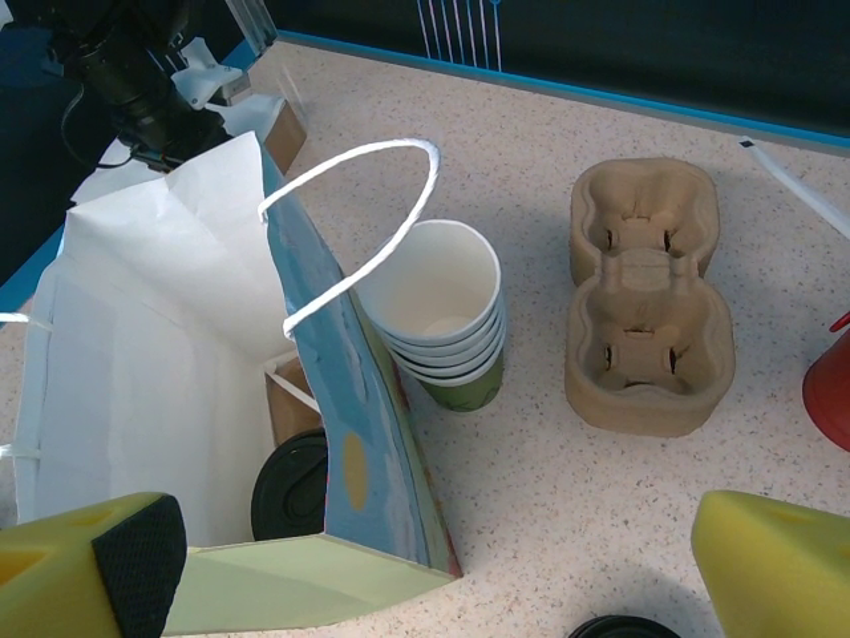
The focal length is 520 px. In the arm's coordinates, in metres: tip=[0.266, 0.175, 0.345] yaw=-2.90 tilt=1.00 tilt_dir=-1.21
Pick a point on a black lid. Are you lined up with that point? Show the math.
Black lid: at (288, 485)
Spot straight below the gripper: (523, 601)
Error right in the image ~ -0.125 m
Error up in the image ~ 0.058 m
Image right, in the arm's axes = (cos(yaw), sin(yaw)) = (cos(-2.90), sin(-2.90)) = (-0.971, -0.239)
Image up, in the arm's axes = (-sin(yaw), cos(yaw)) = (0.239, -0.971)
Move = error right * image right + error up * image up = -0.125 * (-0.971, -0.239) + 0.058 * (0.239, -0.971) = (0.135, -0.026) m
Target = tip + move = (0.266, 0.175) + (0.135, -0.026) = (0.401, 0.149) m
Distance to move = sqrt(0.135**2 + (-0.026)**2) = 0.137 m
Lined up (within 0.02 m)? 0.137 >= 0.02, so no
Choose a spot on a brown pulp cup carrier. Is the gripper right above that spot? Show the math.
Brown pulp cup carrier: at (650, 311)
Spot straight below the gripper: (523, 601)
Error right in the image ~ 0.114 m
Error up in the image ~ 0.183 m
Image right, in the arm's axes = (cos(yaw), sin(yaw)) = (cos(-2.90), sin(-2.90)) = (-0.971, -0.239)
Image up, in the arm's axes = (-sin(yaw), cos(yaw)) = (0.239, -0.971)
Move = error right * image right + error up * image up = 0.114 * (-0.971, -0.239) + 0.183 * (0.239, -0.971) = (-0.067, -0.205) m
Target = tip + move = (0.266, 0.175) + (-0.067, -0.205) = (0.199, -0.030) m
Distance to move = sqrt((-0.067)**2 + (-0.205)**2) = 0.216 m
Lined up (within 0.02 m)? 0.216 >= 0.02, so no
